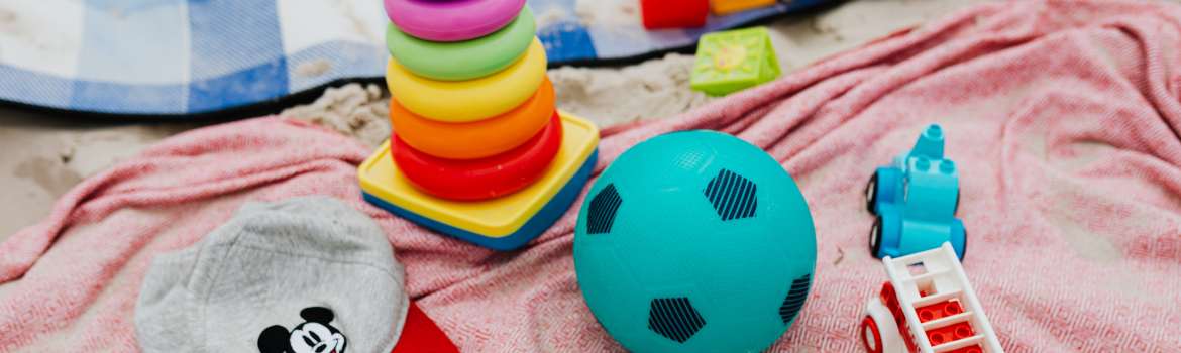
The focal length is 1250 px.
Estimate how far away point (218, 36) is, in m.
1.05
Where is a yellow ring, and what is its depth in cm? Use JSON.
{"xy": [469, 91], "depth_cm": 77.0}
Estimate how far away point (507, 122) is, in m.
0.79
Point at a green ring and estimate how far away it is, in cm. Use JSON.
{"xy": [463, 50], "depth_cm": 75.8}
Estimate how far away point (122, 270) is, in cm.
84.6
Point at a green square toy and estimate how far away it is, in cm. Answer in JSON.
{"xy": [734, 62], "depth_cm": 96.6}
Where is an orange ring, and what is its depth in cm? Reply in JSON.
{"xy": [474, 130], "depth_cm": 78.7}
